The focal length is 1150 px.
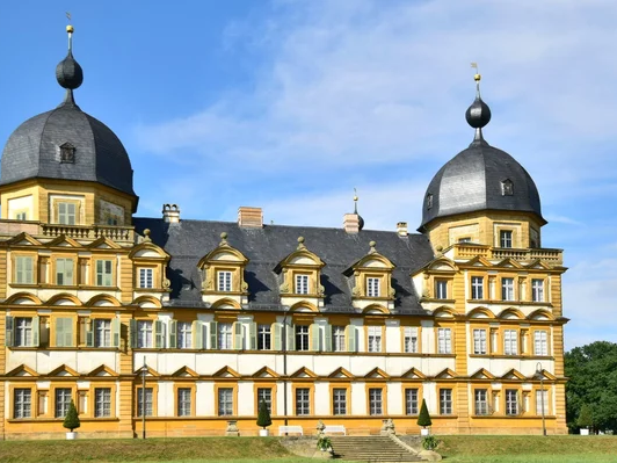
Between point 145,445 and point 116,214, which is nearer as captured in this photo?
point 145,445

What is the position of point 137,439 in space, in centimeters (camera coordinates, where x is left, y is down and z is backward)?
(741, 899, -4953)

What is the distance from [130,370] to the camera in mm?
54830

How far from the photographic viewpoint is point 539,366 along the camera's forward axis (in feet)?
200

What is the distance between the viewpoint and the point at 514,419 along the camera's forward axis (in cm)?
5987

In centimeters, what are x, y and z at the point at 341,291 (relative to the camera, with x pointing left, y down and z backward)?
(-173, 315, -5997)

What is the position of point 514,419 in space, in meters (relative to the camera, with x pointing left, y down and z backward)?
(-10.73, 9.79, -59.87)

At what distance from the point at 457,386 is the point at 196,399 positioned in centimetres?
1376

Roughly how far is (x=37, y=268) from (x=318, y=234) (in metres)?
16.4

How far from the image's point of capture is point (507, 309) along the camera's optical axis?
60643mm

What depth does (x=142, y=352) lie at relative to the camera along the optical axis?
55.3 m

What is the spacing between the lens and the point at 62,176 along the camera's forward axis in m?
55.3

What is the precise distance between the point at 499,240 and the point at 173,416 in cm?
1999

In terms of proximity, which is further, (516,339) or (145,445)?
(516,339)

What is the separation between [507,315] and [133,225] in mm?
20163

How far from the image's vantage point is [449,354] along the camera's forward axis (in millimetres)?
59977

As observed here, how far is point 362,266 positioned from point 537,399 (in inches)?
462

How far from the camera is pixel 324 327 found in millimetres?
58391

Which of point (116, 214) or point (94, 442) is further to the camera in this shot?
point (116, 214)

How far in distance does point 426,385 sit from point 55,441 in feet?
66.2

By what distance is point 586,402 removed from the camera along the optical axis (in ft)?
259
